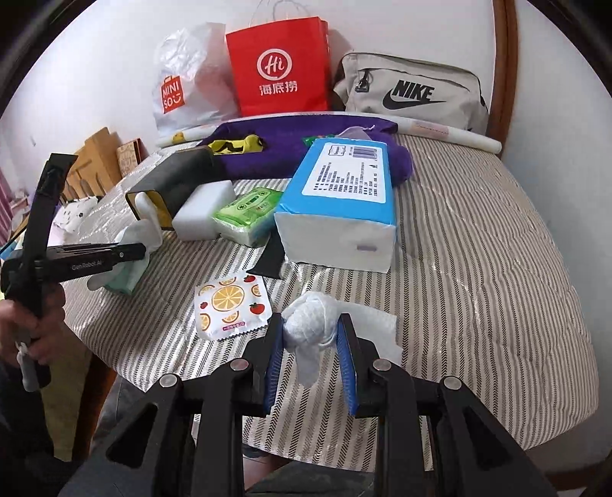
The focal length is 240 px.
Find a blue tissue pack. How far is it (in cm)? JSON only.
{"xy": [334, 218], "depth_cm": 16.0}
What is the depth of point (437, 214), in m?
0.246
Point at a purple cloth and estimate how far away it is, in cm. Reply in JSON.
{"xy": [281, 133], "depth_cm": 43.2}
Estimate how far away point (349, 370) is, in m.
0.079
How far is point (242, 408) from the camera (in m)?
0.061
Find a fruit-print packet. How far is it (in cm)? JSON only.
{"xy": [232, 304], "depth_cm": 18.3}
